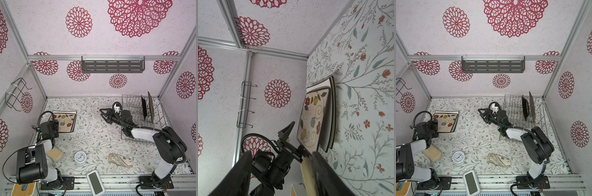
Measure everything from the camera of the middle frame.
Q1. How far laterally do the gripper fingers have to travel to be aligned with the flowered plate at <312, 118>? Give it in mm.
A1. Relative to the jaws, the side-to-side position of the flowered plate at <312, 118> is 119 millimetres right.

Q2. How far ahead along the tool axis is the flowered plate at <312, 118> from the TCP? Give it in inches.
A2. Counting only the direction the gripper points, the flowered plate at <312, 118> is ahead of the jaw tips by 10.8 inches.

